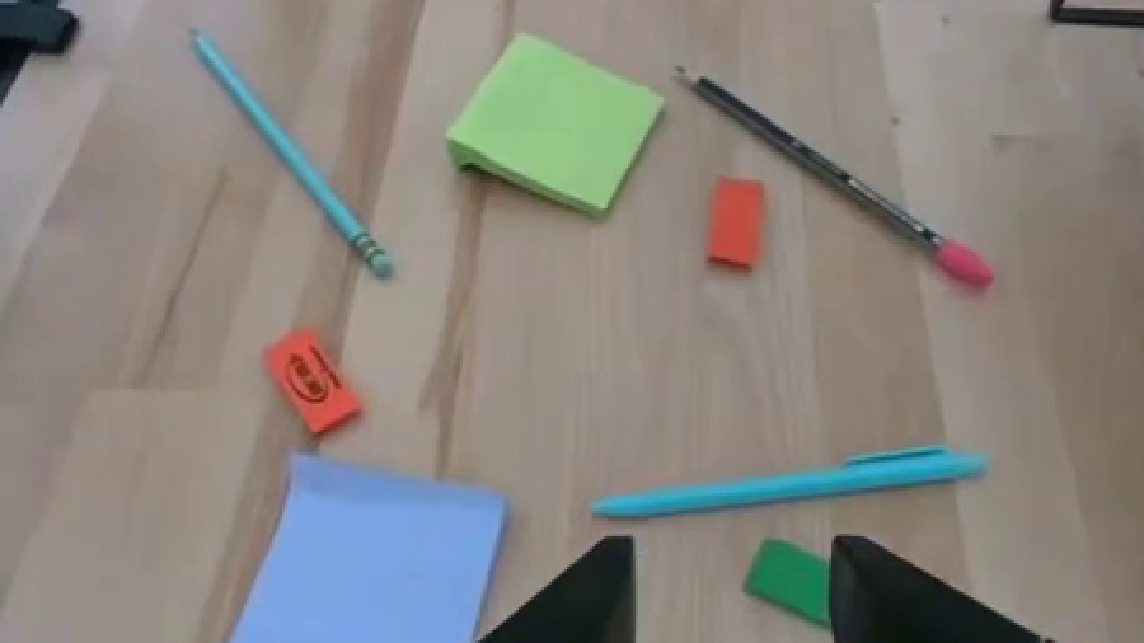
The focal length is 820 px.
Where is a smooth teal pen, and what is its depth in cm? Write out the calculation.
Pixel: (921, 463)
Endpoints: (593, 509), (983, 457)
Span in the image = √((983 - 593)² + (509 - 457)²) = 393 px
Real span ≈ 14.5 cm
Depth = focal length · real span / span in the image = 820 · 14.5 / 393 = 30.3 cm
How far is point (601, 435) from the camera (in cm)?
31.0
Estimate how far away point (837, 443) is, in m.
0.311
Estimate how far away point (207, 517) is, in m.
0.290
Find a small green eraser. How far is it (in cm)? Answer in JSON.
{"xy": [786, 578], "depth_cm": 28.2}
